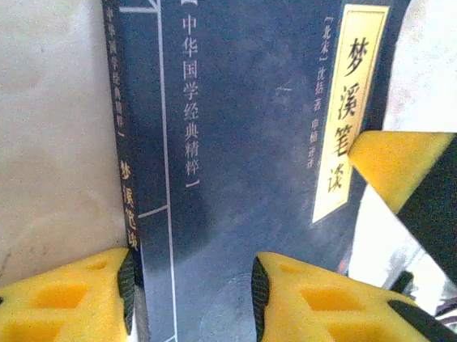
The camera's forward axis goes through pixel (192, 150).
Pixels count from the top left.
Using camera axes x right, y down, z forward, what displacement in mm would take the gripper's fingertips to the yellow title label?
(65, -53, 41)

